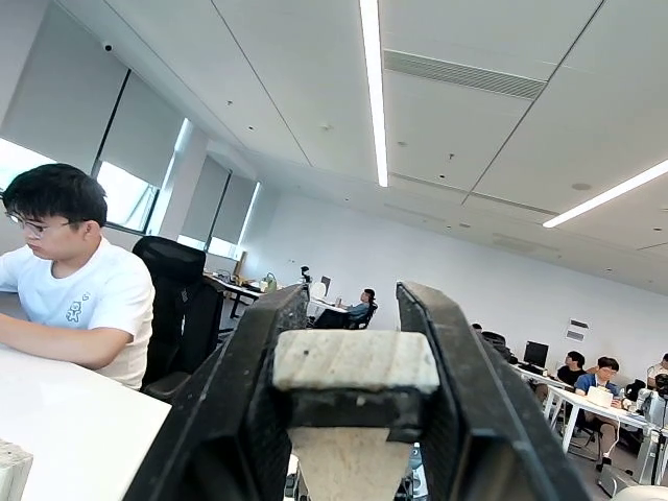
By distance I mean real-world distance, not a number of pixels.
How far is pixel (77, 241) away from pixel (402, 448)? About 44.0 inches.
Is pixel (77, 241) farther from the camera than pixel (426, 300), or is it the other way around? Pixel (77, 241).
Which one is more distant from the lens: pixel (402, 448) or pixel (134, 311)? Pixel (134, 311).
